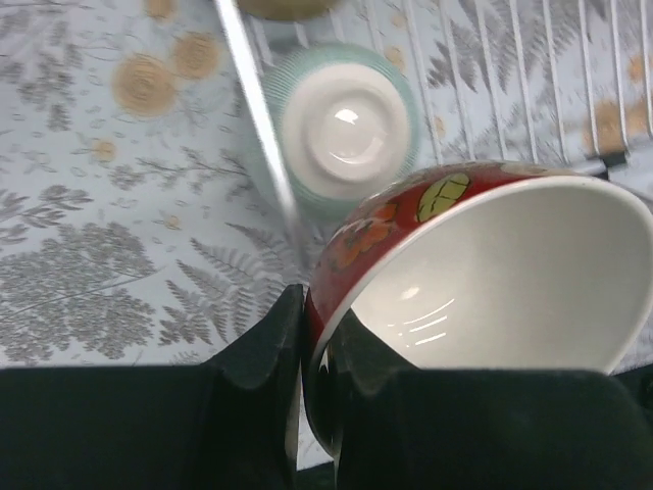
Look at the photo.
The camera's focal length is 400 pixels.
Which is at less depth: the point at (165,192) or the point at (472,256)?
The point at (472,256)
What's the as-the-crow-flies distance from the point at (472,256) to the point at (631,389)?
35.9 cm
Need depth of the point at (91,61) from the camera.
26.2 cm
what is distance of the point at (99,145) to the camera
27.4 cm
Compute the norm of the vector from the point at (334,285) to the point at (99,145).
24.3 cm
Which is at less depth: the point at (580,80) or the point at (334,285)?
The point at (334,285)
